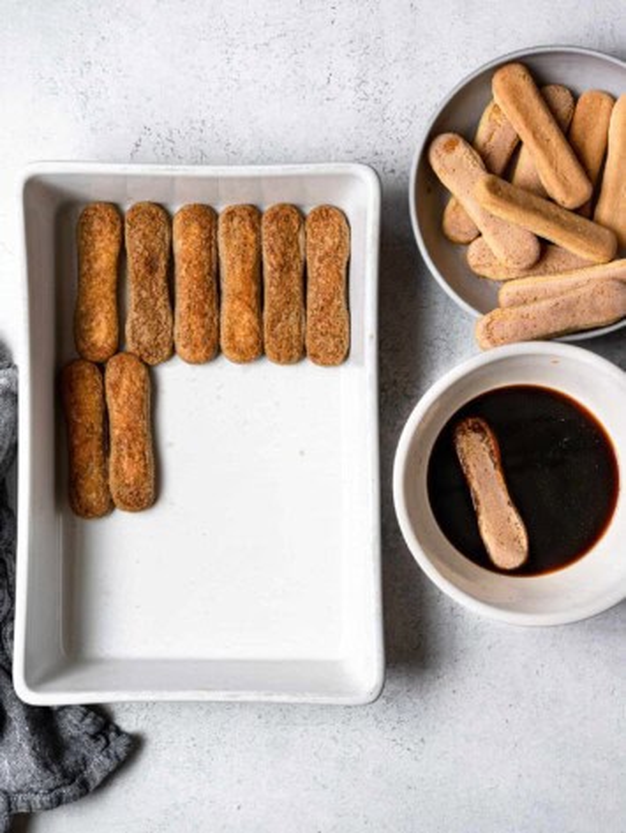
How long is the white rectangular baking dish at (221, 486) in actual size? 351 mm
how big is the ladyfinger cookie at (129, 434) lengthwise 105 mm
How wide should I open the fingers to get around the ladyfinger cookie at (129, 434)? 27 mm
